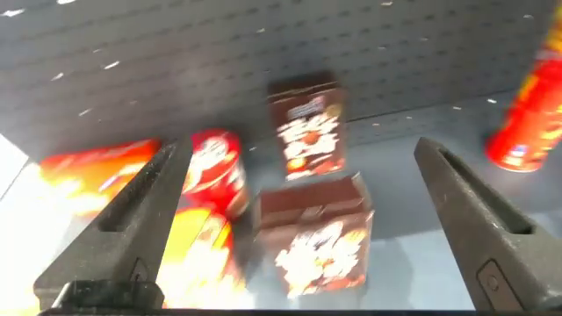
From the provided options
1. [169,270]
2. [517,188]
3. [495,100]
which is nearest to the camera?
[169,270]

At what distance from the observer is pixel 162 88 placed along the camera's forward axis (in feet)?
1.19

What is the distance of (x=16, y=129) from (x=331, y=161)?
0.44m

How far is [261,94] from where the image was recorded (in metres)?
0.39

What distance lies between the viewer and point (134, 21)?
0.991ft

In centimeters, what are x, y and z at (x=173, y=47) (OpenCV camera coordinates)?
(-12.4, -13.1, 32.7)

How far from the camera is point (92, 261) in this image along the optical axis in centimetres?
6.5

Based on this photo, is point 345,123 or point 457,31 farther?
point 345,123

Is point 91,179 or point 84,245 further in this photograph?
point 91,179

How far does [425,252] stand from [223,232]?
0.795 ft

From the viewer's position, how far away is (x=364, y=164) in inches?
17.63

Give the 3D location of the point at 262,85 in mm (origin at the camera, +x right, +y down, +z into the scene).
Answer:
(-25, -101, 379)

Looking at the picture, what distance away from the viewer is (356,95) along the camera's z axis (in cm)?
40.7

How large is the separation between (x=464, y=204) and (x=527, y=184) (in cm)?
39.5

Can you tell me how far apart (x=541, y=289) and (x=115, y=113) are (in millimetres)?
438

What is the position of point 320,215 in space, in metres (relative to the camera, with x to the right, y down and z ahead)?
(0.029, 0.042, 0.223)

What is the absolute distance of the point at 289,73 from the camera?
0.37 metres

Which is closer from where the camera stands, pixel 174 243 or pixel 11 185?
pixel 174 243

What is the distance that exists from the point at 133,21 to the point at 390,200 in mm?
381

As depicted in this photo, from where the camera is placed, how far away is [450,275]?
32.4 cm

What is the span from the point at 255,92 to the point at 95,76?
0.642 feet

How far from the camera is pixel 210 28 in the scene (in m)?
0.32

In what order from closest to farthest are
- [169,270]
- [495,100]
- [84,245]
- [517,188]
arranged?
[84,245] → [169,270] → [517,188] → [495,100]
